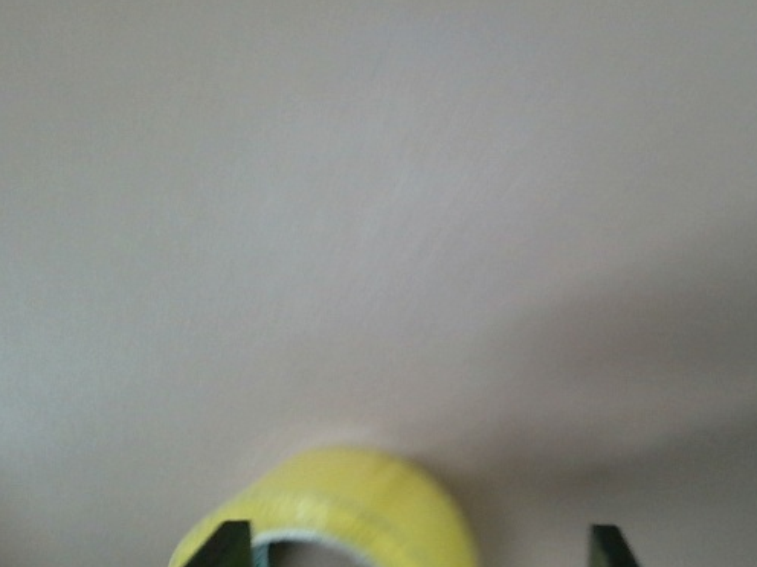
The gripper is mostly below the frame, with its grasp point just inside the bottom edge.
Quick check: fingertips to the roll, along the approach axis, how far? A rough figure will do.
2 inches in the pointing direction.

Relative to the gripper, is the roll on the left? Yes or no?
Yes

